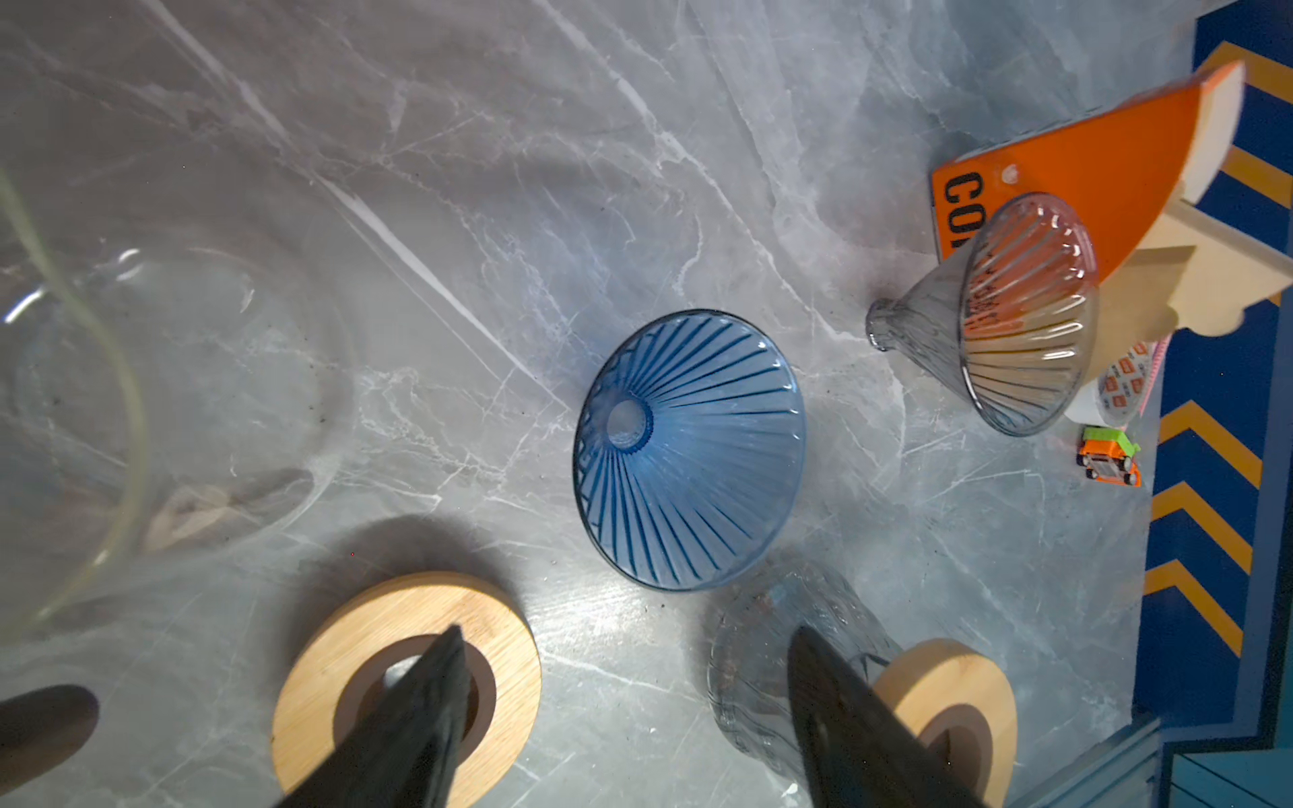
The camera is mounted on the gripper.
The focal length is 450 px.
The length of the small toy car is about 5 centimetres.
